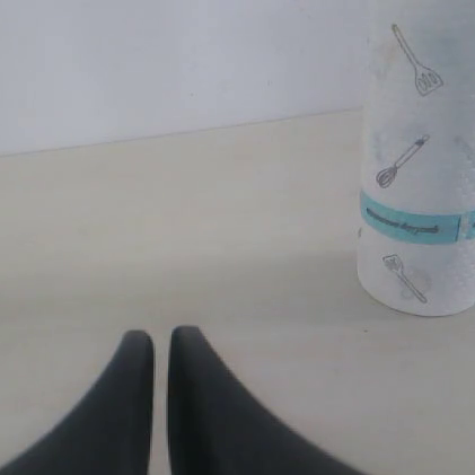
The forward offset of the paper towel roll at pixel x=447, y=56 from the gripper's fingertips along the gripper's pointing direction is 0.196 meters.
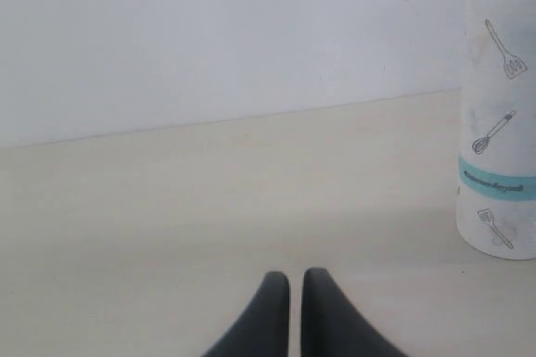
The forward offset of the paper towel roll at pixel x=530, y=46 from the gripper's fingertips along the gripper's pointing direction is 0.196 meters.
